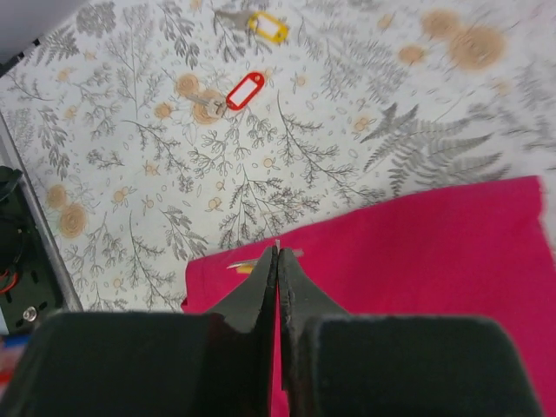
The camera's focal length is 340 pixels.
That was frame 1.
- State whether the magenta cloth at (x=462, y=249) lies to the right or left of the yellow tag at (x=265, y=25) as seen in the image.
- right
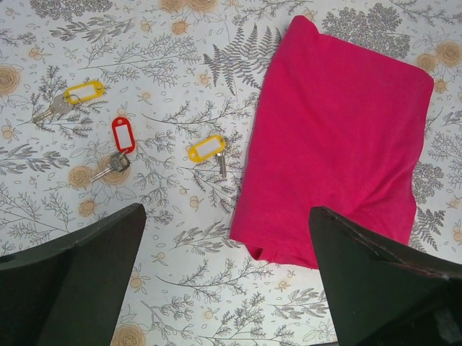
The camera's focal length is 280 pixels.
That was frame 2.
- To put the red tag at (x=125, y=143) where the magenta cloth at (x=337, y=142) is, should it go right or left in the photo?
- right
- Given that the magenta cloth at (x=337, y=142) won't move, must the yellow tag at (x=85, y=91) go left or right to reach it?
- right
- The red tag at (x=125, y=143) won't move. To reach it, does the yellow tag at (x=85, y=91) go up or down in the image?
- down
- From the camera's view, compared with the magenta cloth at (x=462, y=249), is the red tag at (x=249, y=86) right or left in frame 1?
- left
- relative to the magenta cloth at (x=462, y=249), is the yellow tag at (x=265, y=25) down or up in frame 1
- up
